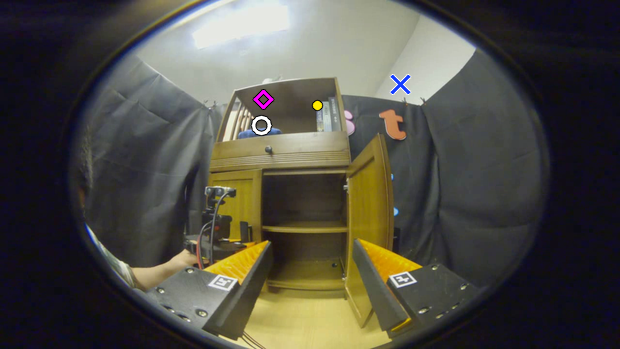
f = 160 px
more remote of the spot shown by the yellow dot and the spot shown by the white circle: the spot shown by the white circle
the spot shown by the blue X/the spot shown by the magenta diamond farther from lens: the spot shown by the blue X
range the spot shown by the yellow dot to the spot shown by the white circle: 50.5 centimetres
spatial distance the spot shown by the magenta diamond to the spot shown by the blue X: 197.3 centimetres
